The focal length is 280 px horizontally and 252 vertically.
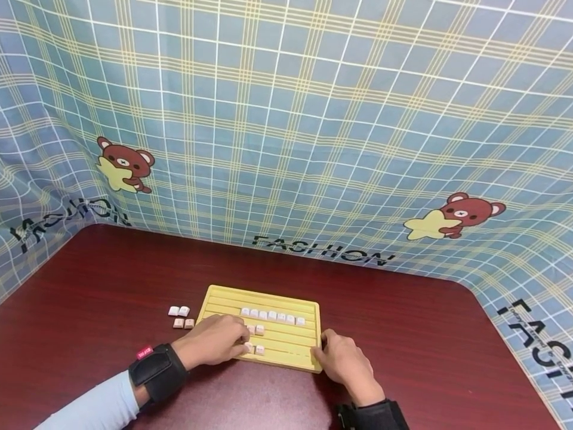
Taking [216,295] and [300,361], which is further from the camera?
[216,295]

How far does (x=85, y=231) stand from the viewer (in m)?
0.667

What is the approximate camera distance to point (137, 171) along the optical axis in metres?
0.490

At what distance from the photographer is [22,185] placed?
437 mm

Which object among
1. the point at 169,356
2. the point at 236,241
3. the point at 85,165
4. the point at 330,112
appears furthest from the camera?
the point at 236,241

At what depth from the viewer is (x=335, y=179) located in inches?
19.62

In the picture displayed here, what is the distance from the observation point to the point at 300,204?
54.1 centimetres

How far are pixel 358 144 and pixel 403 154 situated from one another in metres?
0.070

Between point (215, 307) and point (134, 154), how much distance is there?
1.169 ft

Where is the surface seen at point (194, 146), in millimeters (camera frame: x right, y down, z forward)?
(-151, -125, 445)

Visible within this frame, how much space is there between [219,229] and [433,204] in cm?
43.3

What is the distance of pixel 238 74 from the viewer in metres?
0.372

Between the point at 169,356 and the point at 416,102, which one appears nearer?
the point at 169,356

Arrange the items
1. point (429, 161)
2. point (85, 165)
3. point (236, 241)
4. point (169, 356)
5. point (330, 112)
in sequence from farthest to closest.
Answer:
point (236, 241), point (85, 165), point (429, 161), point (330, 112), point (169, 356)

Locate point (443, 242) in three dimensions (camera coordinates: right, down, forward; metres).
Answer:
(0.328, 0.064, 0.646)

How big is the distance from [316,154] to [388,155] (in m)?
0.111

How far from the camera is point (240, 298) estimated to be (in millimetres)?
573

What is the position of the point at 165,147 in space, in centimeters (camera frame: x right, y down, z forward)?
(-20.1, -12.3, 44.3)

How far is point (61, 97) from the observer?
41.8 centimetres

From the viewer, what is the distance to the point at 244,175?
1.601 ft

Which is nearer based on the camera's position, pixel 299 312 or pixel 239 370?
pixel 239 370

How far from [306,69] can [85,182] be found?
0.518 m

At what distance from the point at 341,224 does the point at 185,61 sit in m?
0.420
